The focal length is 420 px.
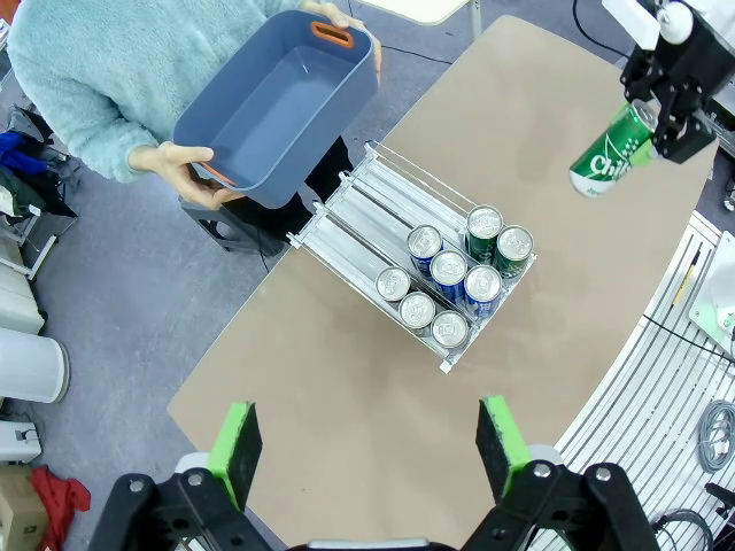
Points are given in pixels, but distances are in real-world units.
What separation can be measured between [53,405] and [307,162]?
2412mm

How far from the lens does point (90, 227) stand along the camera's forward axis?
214.8cm

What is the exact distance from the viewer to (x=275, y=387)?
2.368 ft

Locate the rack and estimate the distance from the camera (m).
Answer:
(357, 219), 0.763 m

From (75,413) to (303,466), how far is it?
1.966m

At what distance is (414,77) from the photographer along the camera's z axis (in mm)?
1918

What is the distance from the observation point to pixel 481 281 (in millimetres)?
544

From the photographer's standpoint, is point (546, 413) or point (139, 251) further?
point (139, 251)

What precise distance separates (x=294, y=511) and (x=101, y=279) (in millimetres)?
1982

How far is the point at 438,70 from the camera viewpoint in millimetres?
1900

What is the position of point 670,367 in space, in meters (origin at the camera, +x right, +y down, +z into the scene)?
(0.623, 0.185, 0.681)

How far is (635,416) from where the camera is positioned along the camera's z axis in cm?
67.6

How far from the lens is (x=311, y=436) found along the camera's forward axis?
68.4cm

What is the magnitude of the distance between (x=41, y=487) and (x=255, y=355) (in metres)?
2.275

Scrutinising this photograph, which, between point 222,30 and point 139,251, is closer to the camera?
point 222,30

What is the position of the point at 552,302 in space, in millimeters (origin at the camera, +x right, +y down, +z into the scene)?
(310, 41, 650)

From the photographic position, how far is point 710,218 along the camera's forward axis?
1.422 m

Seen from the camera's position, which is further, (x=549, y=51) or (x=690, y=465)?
(x=549, y=51)
